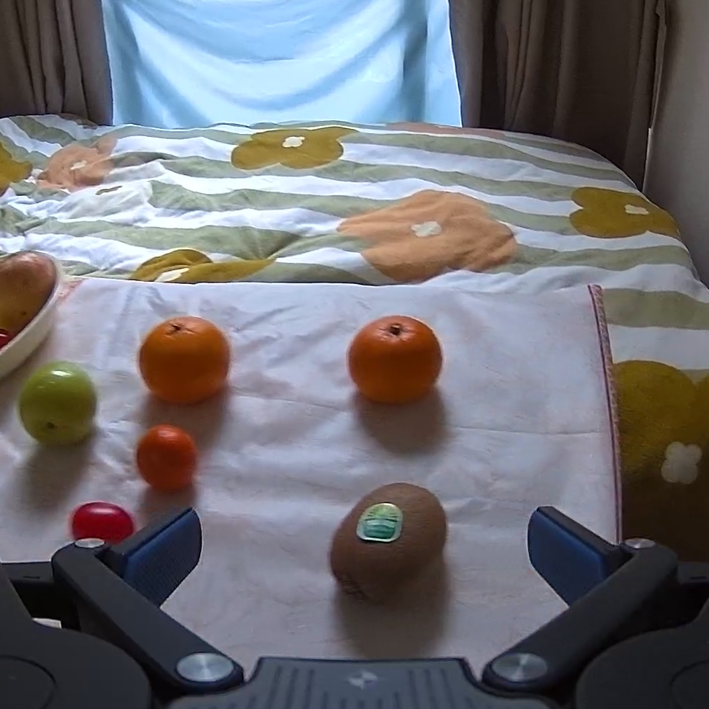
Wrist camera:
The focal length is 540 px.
A sideways reach starts at the green apple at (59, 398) and ends at the brown kiwi. Which image direction is that, left or right?
Right.
Which direction, right or left from the camera's perspective, does the green apple travel if someone pushes it directly away from the brown kiwi?
Left.
Starting a slow upward pan at the bottom of the picture, which would a viewer see before the other: the green apple or the brown kiwi?
The brown kiwi.
If a waterline drawn on the image rose steadily from its bottom edge, which of the brown kiwi or the green apple would it reach last?
The green apple.
